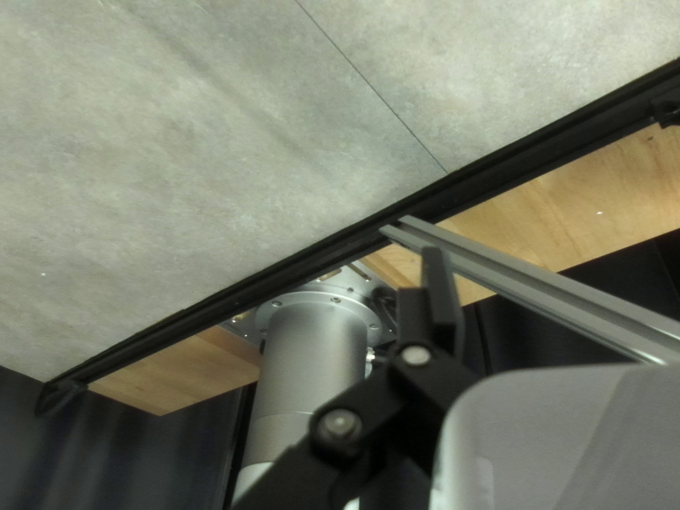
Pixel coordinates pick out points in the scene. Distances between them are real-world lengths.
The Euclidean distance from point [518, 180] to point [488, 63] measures 0.085 m.
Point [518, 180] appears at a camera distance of 0.331 m.
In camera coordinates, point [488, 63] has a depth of 0.281 m.
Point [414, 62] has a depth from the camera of 0.286 m.
